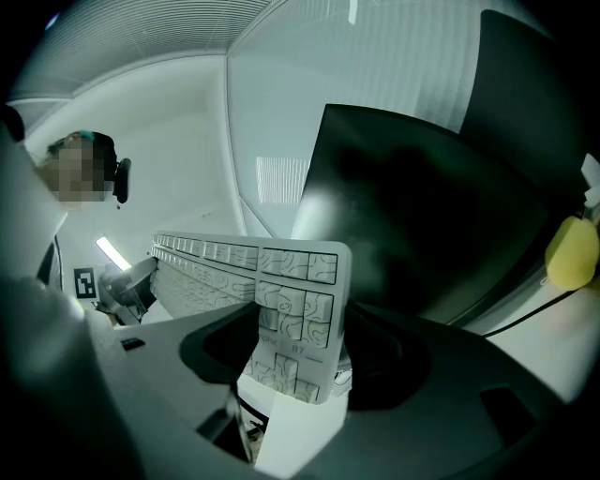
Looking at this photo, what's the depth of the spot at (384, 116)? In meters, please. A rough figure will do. 0.14 meters
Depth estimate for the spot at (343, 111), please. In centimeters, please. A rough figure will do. 18 centimeters
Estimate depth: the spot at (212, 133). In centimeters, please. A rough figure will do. 108 centimeters
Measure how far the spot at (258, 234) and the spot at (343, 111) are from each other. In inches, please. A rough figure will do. 57 inches
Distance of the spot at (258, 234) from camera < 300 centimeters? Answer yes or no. yes
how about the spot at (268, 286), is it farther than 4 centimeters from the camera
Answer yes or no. yes
